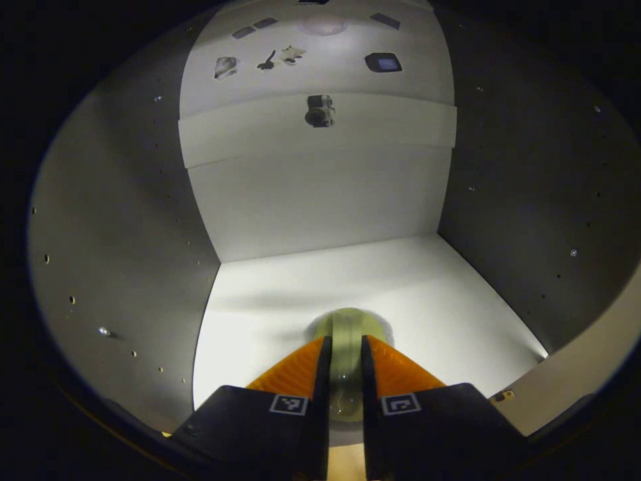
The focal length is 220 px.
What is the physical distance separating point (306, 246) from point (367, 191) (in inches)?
4.88

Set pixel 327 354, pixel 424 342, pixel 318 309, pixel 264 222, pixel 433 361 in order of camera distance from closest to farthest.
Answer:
pixel 327 354 → pixel 433 361 → pixel 424 342 → pixel 318 309 → pixel 264 222

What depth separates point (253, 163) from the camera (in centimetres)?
23.1

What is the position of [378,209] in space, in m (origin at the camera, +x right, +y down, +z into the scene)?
(0.081, -0.050, 0.291)

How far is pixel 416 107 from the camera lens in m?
0.207

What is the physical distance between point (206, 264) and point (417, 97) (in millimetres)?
374

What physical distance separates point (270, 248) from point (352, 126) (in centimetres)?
21.5

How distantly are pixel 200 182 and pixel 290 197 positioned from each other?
12.1 centimetres

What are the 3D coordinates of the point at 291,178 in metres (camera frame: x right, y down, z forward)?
(-0.037, -0.085, 0.249)

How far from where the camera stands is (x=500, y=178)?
168 millimetres

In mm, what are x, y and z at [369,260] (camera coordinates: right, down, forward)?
(67, 32, 286)

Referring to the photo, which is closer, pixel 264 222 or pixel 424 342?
pixel 424 342

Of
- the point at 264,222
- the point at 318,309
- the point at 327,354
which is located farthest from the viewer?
the point at 264,222

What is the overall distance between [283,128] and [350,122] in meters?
0.079

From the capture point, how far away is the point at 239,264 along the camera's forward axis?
0.981 ft

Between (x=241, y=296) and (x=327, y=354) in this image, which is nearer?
(x=327, y=354)

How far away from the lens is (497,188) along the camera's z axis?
0.178 metres

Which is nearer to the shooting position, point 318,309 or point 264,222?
point 318,309

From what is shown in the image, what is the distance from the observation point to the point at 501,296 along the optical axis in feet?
0.592

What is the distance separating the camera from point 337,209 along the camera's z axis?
0.926 feet

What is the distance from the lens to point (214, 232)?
0.271m

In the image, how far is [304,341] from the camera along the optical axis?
18.4 cm

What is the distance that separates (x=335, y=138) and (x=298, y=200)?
9.9cm
